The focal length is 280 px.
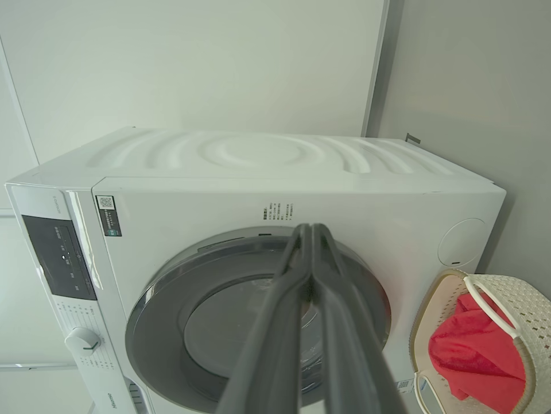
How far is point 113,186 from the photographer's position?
0.878ft

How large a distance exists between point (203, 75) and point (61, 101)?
1.170 ft

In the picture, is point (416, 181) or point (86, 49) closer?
point (416, 181)

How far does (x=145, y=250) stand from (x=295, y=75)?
2.124ft

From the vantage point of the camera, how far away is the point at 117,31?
0.699 m

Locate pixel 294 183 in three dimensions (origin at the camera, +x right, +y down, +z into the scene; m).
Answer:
(0.020, -0.025, 0.296)

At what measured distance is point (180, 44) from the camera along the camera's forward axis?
716 millimetres

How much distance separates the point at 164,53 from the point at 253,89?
223 millimetres

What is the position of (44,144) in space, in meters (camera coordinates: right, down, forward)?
(-0.616, -0.165, 0.799)

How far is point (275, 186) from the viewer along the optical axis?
28.4 centimetres

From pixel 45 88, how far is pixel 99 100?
0.126 metres

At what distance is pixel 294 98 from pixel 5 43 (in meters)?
0.707

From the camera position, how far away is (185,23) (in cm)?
71.5

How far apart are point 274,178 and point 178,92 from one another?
1.891 feet

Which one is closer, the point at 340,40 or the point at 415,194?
the point at 415,194

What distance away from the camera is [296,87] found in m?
0.781

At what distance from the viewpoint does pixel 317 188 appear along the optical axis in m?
0.281

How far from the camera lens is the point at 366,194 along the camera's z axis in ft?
0.916

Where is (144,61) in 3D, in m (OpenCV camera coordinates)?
(-0.310, -0.343, 0.714)

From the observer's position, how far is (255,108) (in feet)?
2.643
